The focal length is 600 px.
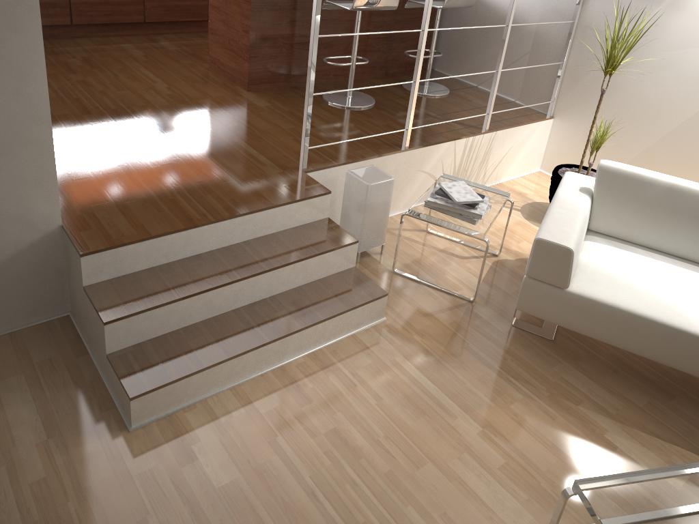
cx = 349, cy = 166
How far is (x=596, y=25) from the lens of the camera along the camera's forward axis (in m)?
4.16

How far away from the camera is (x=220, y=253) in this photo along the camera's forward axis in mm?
2671

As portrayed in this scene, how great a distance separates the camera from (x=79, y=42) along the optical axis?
16.3 ft

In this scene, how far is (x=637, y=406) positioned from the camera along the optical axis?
2.51m

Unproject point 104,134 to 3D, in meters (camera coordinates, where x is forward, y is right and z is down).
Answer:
(3.34, -1.37, -0.18)

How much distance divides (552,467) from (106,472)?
61.5 inches

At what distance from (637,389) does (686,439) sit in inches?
10.4

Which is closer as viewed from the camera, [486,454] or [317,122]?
[486,454]

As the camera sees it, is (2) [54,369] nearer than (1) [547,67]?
Yes

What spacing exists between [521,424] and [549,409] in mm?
168

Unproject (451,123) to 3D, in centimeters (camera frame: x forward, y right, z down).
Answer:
(414, 71, -30)

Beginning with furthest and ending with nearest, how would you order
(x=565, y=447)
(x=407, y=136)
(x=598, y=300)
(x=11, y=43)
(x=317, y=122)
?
(x=317, y=122)
(x=407, y=136)
(x=598, y=300)
(x=565, y=447)
(x=11, y=43)

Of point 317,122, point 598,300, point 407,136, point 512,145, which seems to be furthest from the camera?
point 512,145

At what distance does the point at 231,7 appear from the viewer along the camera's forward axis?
13.9 ft

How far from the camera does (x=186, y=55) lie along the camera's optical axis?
16.3ft

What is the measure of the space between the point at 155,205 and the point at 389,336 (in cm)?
122

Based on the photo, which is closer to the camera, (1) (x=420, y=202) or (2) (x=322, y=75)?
(1) (x=420, y=202)

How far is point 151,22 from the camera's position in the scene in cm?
541

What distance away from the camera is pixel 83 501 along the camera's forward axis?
74.0 inches

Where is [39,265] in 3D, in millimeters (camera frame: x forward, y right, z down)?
(2477, -1283, 412)

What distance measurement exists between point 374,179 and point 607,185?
3.83ft

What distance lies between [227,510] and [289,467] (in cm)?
25

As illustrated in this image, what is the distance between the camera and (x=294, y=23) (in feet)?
14.1
